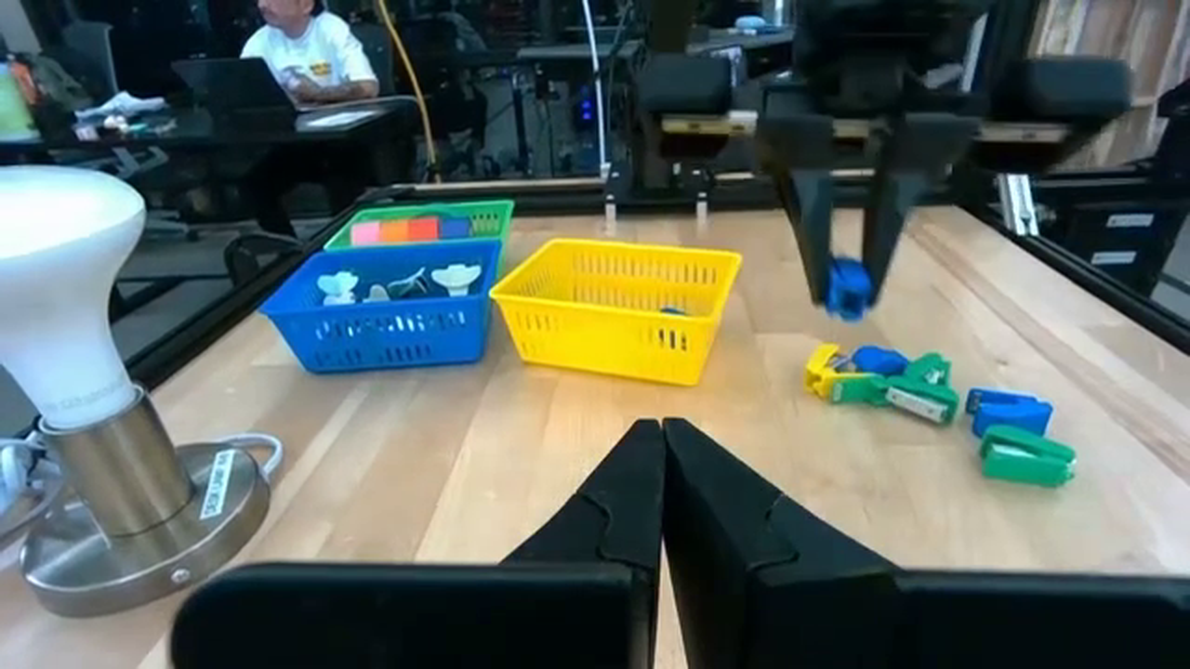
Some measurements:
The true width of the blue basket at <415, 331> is 14.4 centimetres.
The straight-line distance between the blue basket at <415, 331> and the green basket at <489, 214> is 21.3 centimetres.
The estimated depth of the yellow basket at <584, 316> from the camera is 37.2 centimetres.
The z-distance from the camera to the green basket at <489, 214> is 58.6 centimetres.
